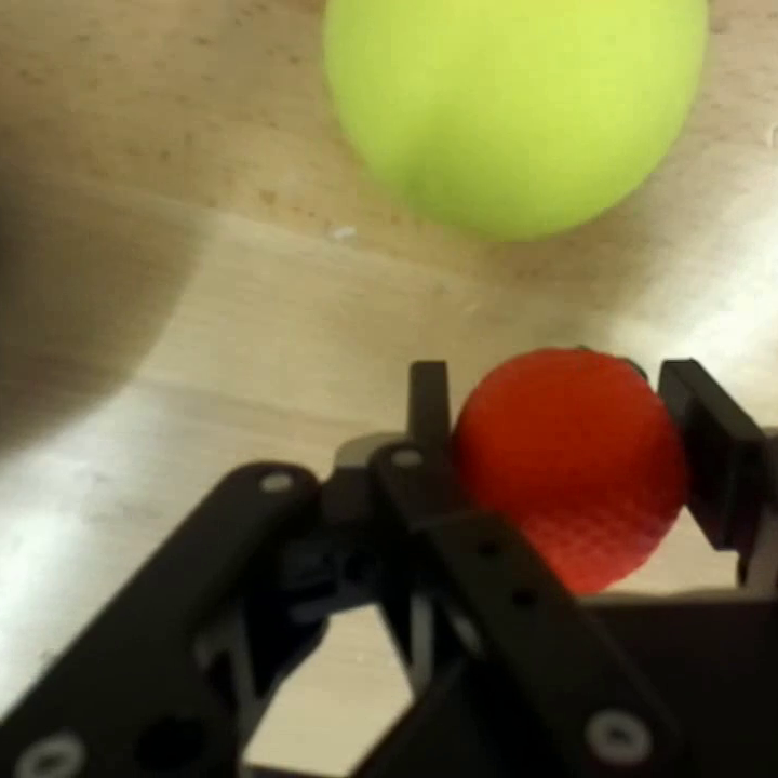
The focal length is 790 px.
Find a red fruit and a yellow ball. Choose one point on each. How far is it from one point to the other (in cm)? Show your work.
Red fruit: pixel (565, 439), depth ≈ 13.2 cm
Yellow ball: pixel (512, 101), depth ≈ 11.2 cm
Offset in the image plane ≈ 5.0 cm
Depth offset = 13.2 − 11.2 = 2.0 cm
Straight-line distance = √(offset in the image plane² + depth offset²) = √(5.0² + 2.0²) = 5.4 cm
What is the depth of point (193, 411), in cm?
18.9
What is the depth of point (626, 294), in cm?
18.1
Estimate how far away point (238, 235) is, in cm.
17.1
